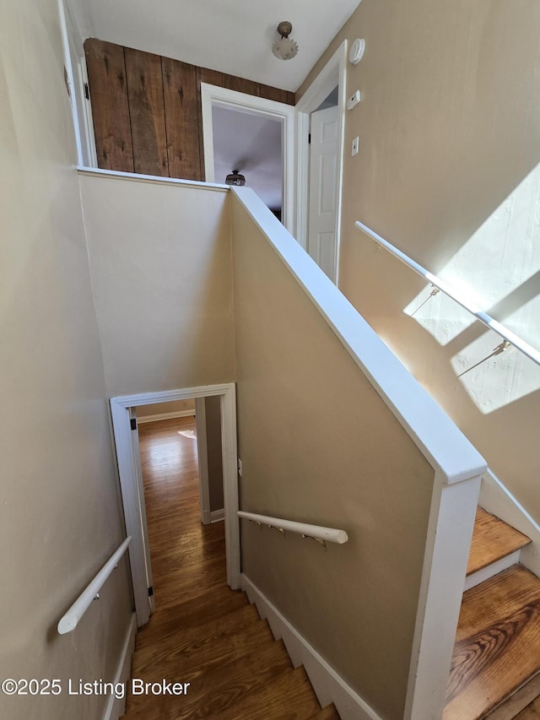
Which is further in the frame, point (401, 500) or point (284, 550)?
point (284, 550)

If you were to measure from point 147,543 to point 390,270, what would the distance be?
2.61 metres

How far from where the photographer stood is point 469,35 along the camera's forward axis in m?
1.37

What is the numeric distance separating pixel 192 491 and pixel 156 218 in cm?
332

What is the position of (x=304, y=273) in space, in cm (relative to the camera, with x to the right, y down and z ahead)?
(13, -34, 116)

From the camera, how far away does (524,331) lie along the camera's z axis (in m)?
1.25

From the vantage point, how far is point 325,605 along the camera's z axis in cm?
119

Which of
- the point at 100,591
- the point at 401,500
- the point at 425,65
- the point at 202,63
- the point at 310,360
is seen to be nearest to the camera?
the point at 401,500

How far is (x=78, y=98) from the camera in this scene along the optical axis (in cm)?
205

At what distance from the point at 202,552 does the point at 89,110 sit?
13.0 feet

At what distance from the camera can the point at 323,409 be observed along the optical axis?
3.50 ft

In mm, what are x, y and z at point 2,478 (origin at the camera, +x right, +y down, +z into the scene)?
(-553, 244, 621)

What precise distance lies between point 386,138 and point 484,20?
0.62 m

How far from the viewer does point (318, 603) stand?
124 cm

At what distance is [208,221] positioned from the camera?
1.83 metres

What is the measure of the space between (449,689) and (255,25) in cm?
375

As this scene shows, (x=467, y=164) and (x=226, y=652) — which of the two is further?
(x=226, y=652)

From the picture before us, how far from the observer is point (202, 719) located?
1.35 m

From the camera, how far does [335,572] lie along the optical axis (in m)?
1.09

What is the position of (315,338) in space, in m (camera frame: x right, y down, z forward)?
(0.16, -0.08, 1.07)

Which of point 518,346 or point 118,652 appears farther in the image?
point 118,652

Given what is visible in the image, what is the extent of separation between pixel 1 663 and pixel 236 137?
14.1 ft

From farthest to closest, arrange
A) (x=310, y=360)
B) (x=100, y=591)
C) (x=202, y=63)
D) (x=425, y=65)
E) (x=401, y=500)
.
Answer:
1. (x=202, y=63)
2. (x=425, y=65)
3. (x=100, y=591)
4. (x=310, y=360)
5. (x=401, y=500)
